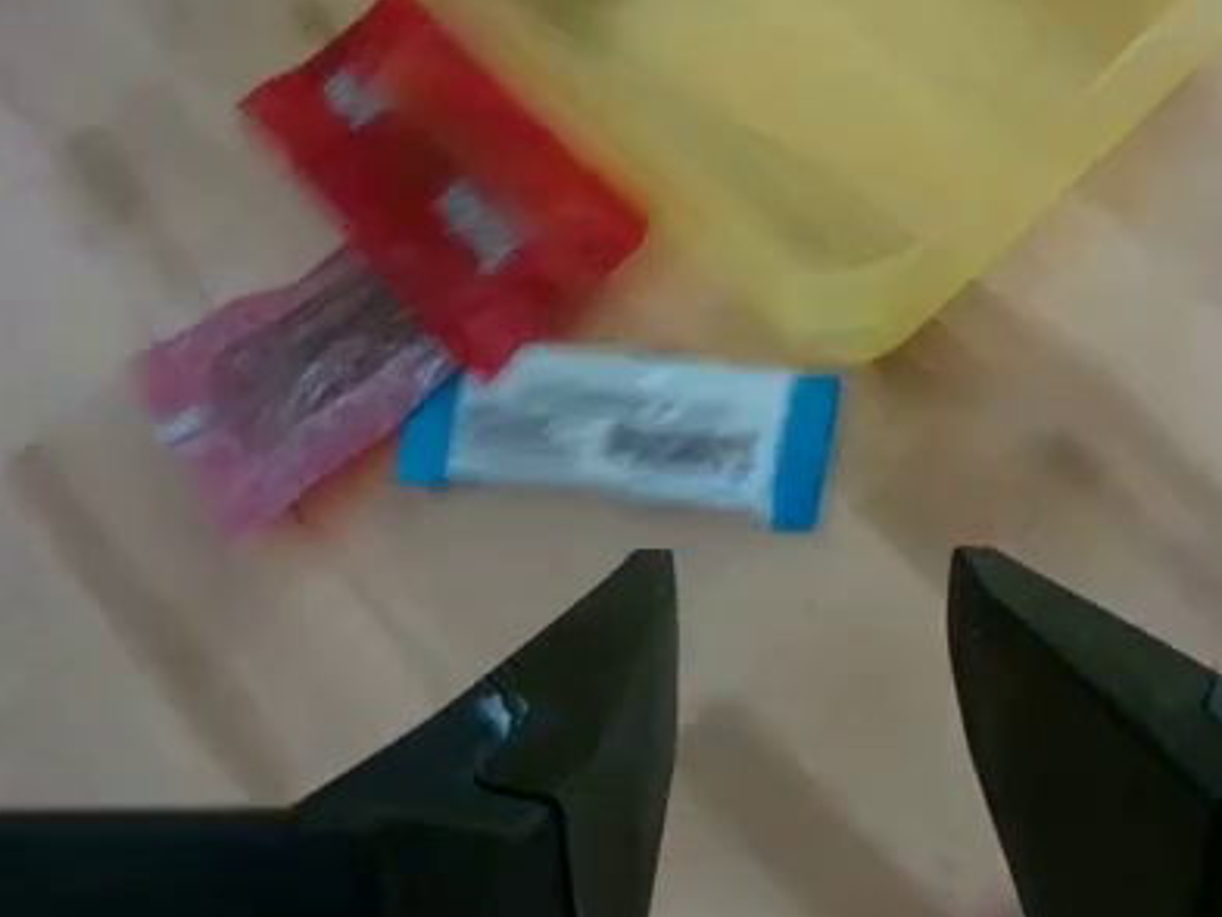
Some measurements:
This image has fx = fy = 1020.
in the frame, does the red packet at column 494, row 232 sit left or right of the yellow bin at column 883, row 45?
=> left
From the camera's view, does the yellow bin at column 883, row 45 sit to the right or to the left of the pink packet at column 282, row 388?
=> right
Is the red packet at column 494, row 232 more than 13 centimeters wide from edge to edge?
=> No.
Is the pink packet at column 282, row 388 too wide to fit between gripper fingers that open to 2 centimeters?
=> Yes.
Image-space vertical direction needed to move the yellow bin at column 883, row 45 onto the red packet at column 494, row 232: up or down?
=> down
